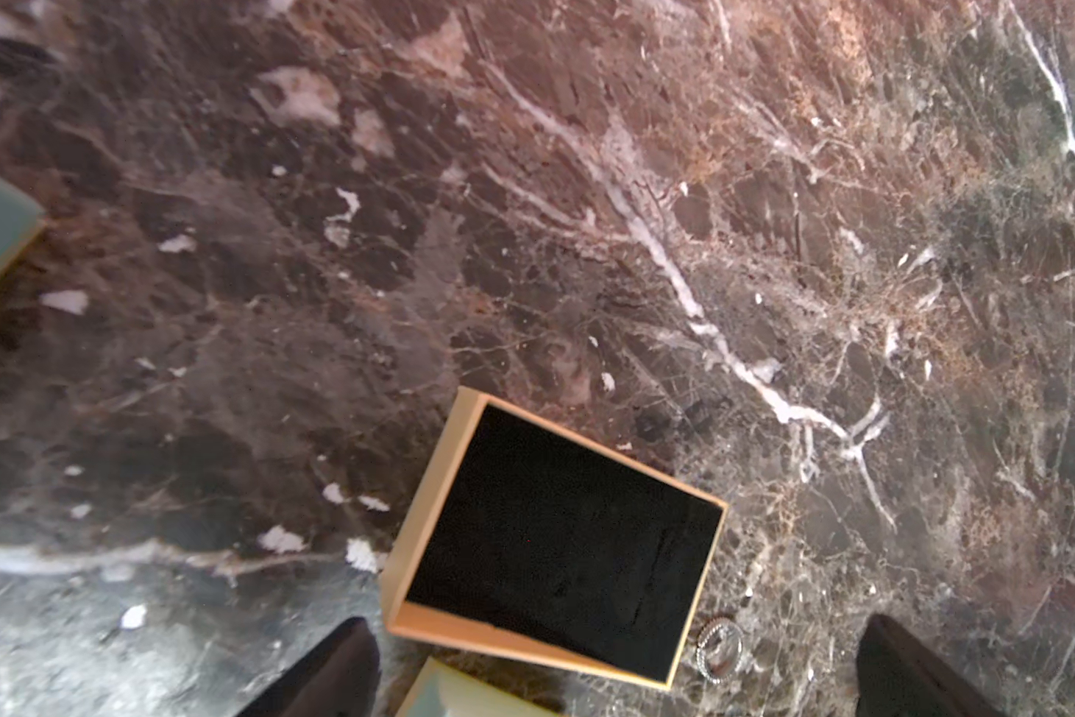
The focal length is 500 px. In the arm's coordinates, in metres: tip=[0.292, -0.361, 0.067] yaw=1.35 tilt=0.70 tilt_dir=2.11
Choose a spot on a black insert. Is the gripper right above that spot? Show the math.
Black insert: pixel (568, 547)
Where the gripper would land: (549, 582)
Offset right in the picture ≈ 0.005 m
Offset up in the picture ≈ 0.007 m
Picture right, in the arm's axes = (cos(yaw), sin(yaw)) = (cos(1.35), sin(1.35)) = (0.219, 0.976)
Picture up, in the arm's axes = (-sin(yaw), cos(yaw)) = (-0.976, 0.219)
Move = offset right * picture right + offset up * picture up = 0.005 * (0.219, 0.976) + 0.007 * (-0.976, 0.219) = (-0.006, 0.006) m
New position = tip + move = (0.292, -0.361) + (-0.006, 0.006) = (0.286, -0.355) m
Distance to move = sqrt((-0.006)^2 + 0.006^2) = 0.008 m
Lined up (within 0.02 m)? 0.008 < 0.02, so yes
